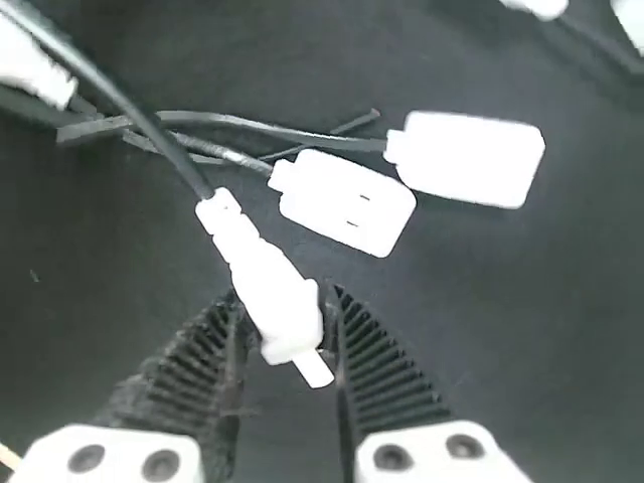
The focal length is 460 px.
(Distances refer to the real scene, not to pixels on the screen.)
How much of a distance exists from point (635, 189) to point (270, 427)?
21.2 cm

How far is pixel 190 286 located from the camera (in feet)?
0.70

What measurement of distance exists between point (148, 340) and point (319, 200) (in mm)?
114

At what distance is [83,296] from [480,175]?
18.4 cm

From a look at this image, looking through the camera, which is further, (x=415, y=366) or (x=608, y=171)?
(x=608, y=171)

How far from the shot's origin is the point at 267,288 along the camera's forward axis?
0.387 feet

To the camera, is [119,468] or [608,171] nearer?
[119,468]

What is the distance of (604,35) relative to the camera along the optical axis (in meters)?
0.18

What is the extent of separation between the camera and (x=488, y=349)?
234 millimetres

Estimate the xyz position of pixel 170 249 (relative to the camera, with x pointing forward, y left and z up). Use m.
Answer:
(0.207, 0.066, -0.007)

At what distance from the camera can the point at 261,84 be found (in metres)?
0.18

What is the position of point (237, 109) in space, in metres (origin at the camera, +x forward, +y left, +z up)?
(0.186, 0.032, 0.051)

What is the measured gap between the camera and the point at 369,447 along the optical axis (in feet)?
0.25

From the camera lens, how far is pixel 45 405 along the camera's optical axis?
236 millimetres

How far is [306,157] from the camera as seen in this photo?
17.9cm

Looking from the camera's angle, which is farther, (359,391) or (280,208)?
(280,208)

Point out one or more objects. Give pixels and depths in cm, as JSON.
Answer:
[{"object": "slotted socket", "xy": [347, 201], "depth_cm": 18.2}, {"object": "white block", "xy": [468, 157], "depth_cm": 17.7}]

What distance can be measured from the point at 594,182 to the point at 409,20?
0.11 m
